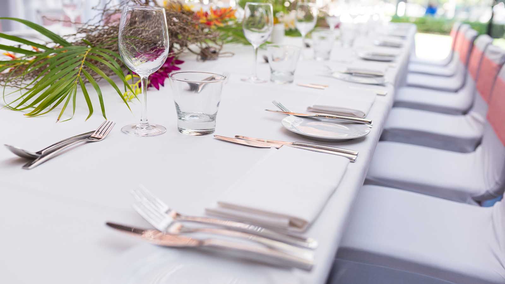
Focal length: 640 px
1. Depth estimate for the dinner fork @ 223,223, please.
I'd estimate 0.71 m.
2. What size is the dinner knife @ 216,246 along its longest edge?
0.22 m or so.
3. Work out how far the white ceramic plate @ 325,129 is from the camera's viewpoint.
I'd say 1.05 m.
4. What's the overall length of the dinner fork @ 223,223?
Somewhere around 0.21 m.
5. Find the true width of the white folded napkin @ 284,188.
Roughly 0.10 m.
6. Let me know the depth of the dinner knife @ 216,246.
I'd estimate 0.68 m.
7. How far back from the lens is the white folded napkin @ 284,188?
Looks like 0.78 m.
